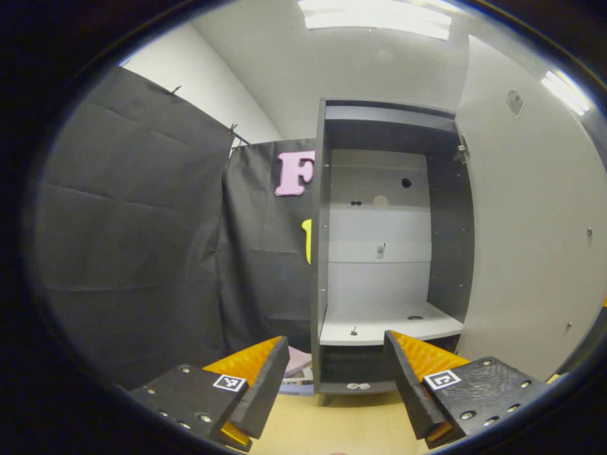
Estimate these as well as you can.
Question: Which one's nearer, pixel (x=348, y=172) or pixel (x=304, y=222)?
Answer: Pixel (x=348, y=172)

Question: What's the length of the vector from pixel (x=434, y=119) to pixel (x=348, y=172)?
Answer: 15.0in

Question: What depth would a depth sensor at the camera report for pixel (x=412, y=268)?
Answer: 25.1in

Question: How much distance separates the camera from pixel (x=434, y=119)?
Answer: 15.8in

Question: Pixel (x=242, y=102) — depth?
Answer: 75.4in

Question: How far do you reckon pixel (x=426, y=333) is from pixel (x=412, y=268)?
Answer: 12.7in

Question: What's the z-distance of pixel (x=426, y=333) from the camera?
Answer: 14.0in

